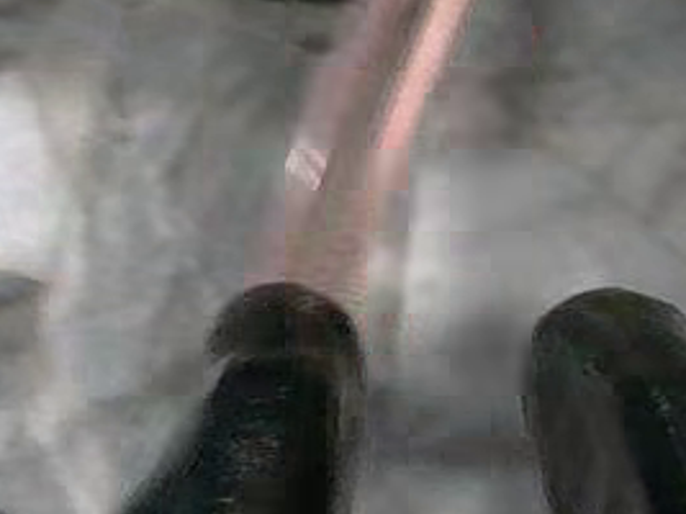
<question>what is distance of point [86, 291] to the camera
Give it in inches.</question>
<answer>About 35.2 inches.</answer>
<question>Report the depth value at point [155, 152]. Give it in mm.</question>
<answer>About 934 millimeters.</answer>
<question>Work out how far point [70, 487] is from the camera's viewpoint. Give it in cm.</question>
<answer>About 83.2 centimeters.</answer>
